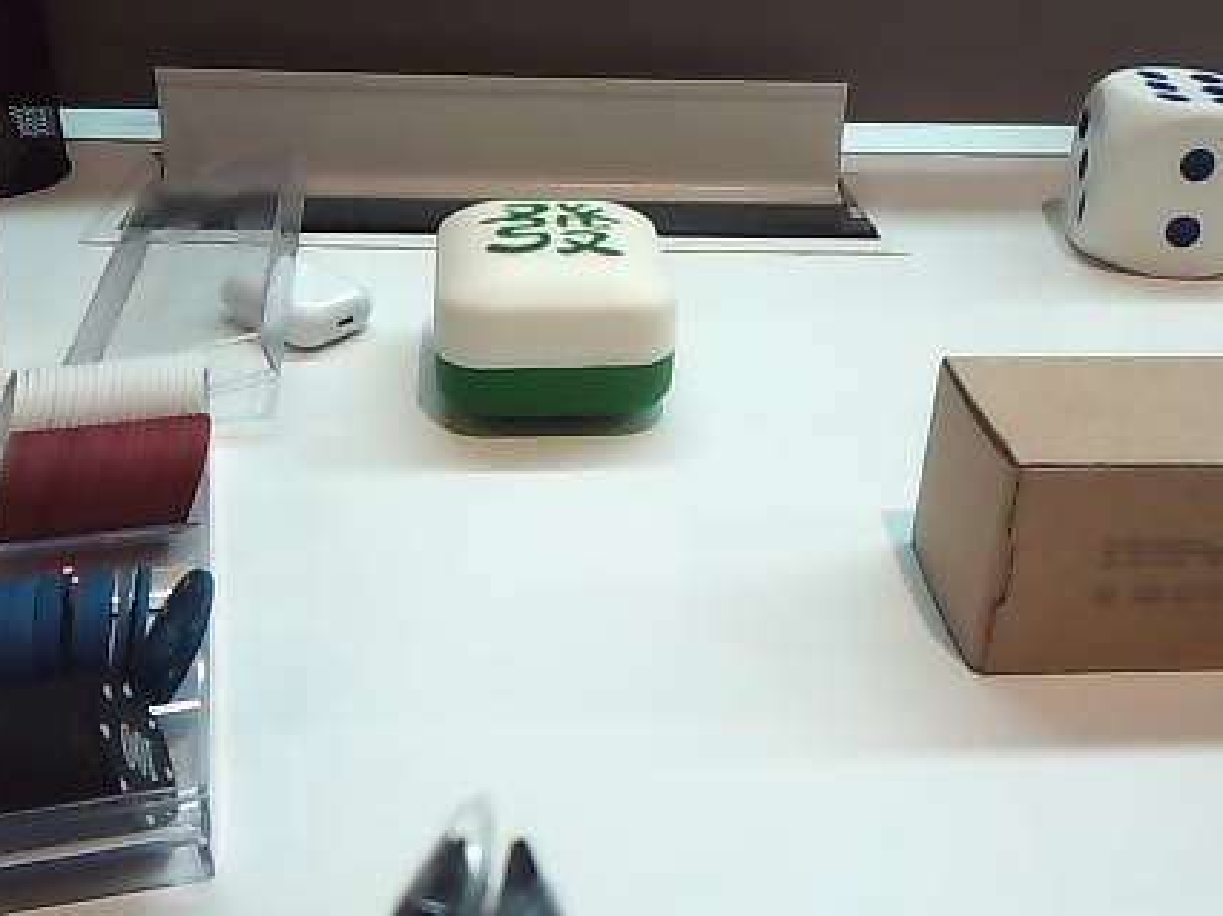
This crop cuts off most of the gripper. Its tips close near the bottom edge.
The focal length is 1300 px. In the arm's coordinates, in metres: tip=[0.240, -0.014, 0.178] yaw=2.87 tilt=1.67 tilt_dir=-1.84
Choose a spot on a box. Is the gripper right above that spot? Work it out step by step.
Box: pixel (1121, 512)
Going straight down, the gripper lands: below the image
Error right in the image ≈ 0.143 m
Error up in the image ≈ 0.230 m
Image right, in the arm's axes = (cos(yaw), sin(yaw)) = (cos(2.87), sin(2.87)) = (-0.963, 0.268)
Image up, in the arm's axes = (-sin(yaw), cos(yaw)) = (-0.268, -0.963)
Move = error right · image right + error up · image up = 0.143 · (-0.963, 0.268) + 0.230 · (-0.268, -0.963) = (-0.199, -0.183) m
Goal = tip + move = (0.240, -0.014) + (-0.199, -0.183) = (0.041, -0.197) m
Length of the move = √((-0.199)² + (-0.183)²) = 0.270 m
Lined up (within 0.02 m)? 0.270 ≥ 0.02, so no
